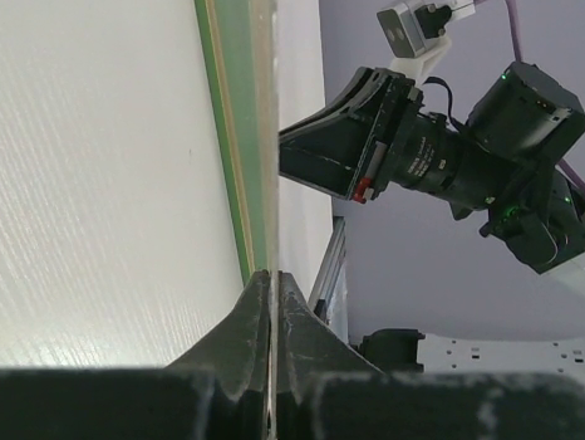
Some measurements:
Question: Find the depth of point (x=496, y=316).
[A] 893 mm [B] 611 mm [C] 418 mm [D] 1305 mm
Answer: [A] 893 mm

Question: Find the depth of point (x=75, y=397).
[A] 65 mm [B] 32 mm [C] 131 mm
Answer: [B] 32 mm

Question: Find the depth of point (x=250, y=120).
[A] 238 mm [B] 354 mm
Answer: [B] 354 mm

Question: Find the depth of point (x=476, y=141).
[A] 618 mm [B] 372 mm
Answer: [B] 372 mm

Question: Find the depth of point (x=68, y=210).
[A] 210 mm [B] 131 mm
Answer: [A] 210 mm

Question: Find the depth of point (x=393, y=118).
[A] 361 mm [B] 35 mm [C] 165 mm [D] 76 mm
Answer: [A] 361 mm

